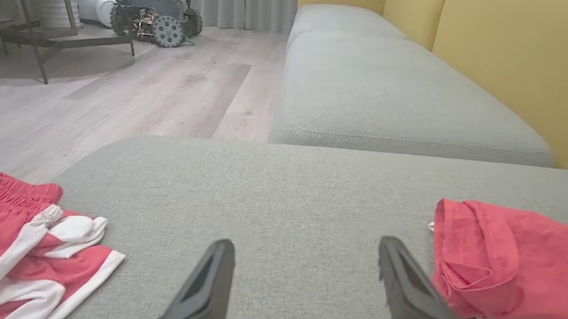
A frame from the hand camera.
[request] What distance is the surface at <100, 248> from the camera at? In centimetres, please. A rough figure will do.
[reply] ~30 cm
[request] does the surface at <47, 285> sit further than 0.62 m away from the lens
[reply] No
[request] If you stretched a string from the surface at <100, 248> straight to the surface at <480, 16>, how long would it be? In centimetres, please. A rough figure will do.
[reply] ~131 cm
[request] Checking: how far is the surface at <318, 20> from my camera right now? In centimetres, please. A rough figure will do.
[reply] ~192 cm
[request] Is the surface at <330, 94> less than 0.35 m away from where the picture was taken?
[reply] No
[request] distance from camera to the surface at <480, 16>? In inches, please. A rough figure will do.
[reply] ~48 in
